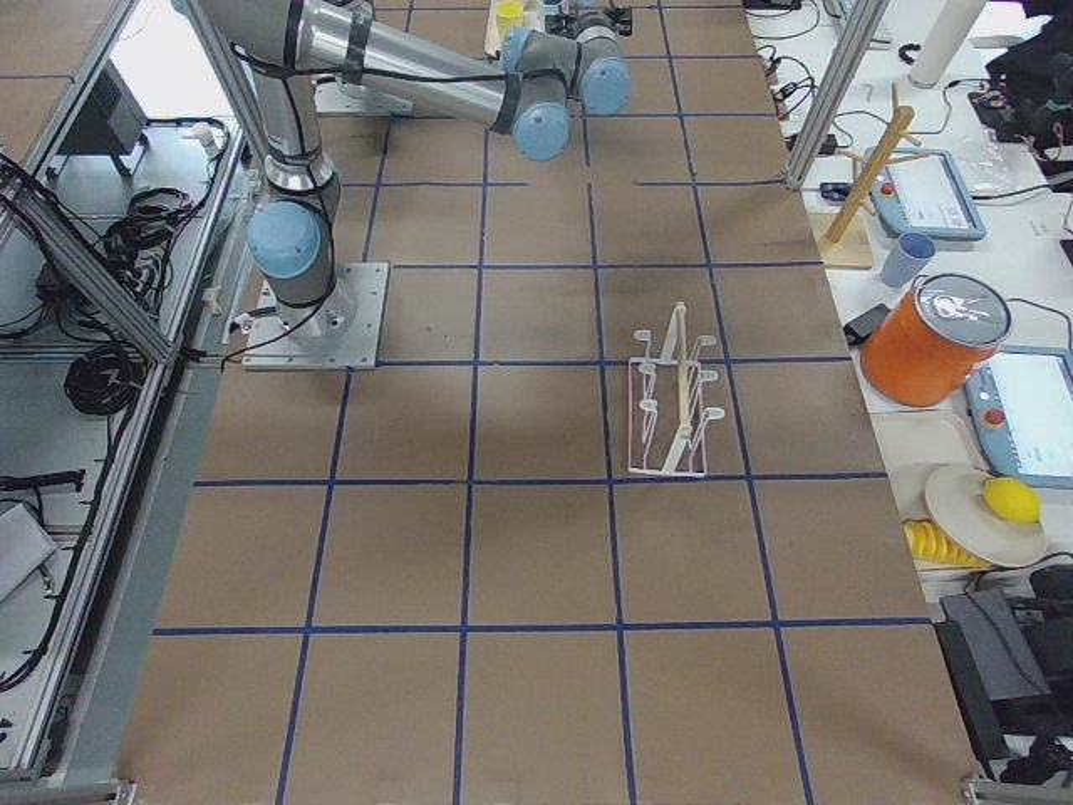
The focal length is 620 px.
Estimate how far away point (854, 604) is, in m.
0.955
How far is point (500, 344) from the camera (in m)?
1.194
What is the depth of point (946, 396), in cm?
120.4
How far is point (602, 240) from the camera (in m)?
1.333
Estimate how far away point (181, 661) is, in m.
0.923
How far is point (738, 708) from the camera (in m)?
0.888
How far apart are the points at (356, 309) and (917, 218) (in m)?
1.263
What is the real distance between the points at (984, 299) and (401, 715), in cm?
117.8
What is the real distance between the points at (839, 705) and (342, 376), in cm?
97.2
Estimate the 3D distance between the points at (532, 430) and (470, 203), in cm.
58.3
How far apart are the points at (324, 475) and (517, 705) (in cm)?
48.9
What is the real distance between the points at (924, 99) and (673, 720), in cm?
172.5
